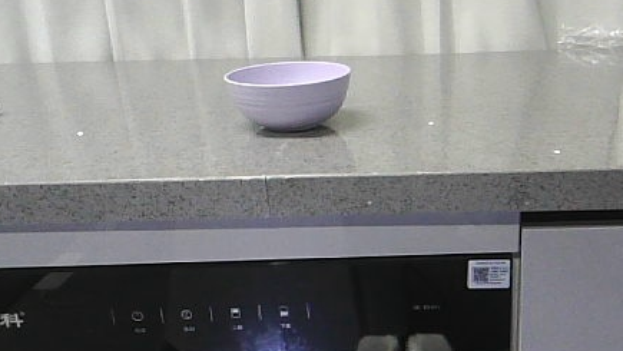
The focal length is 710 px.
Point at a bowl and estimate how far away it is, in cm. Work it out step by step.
Pixel: (285, 96)
Opposite edges: (234, 100), (345, 92)
Apparent span = sqrt((345 - 234)^2 + (100 - 92)^2) = 111 px
True span: about 11.4 cm
Distance = focal length * true span / apparent span = 710 * 11.4 / 111 = 72.9 cm
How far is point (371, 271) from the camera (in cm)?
67.5
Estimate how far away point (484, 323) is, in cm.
69.5
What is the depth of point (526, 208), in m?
0.629
